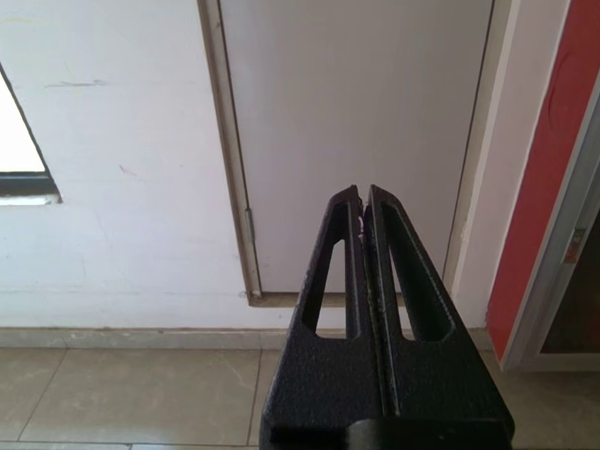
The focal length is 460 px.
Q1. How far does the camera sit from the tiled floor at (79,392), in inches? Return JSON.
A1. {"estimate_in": 54.7}

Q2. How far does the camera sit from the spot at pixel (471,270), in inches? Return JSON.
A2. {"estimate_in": 47.5}

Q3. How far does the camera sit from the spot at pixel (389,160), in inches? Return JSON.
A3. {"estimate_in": 41.7}

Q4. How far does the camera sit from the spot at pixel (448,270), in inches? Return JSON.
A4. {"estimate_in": 49.2}

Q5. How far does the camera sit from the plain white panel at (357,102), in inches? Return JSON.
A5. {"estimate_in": 38.5}

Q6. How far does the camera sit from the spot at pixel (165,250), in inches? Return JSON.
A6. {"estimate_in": 49.1}

